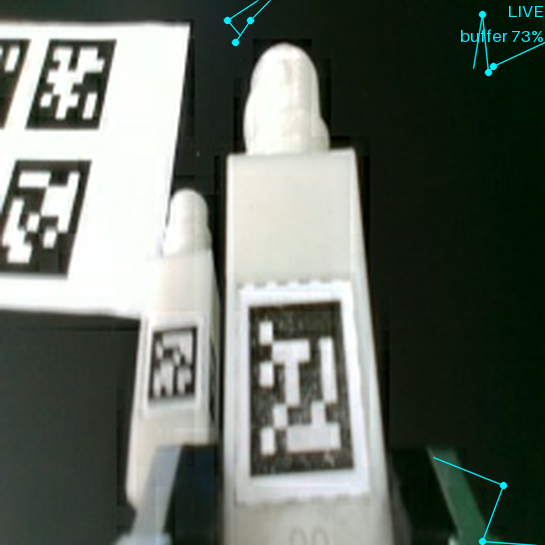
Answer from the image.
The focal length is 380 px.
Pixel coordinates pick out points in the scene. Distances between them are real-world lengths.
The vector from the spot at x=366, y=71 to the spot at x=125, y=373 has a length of 18.0 centimetres.
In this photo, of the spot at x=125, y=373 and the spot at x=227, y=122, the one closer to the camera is the spot at x=125, y=373.
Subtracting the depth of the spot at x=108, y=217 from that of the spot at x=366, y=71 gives 3.8 centimetres.
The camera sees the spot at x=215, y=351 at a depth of 17.5 centimetres.
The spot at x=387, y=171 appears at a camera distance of 22.8 centimetres.
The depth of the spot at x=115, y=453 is 17.8 centimetres.
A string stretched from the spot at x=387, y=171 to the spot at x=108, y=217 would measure 16.1 centimetres.
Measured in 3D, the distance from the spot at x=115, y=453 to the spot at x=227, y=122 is 12.4 centimetres.
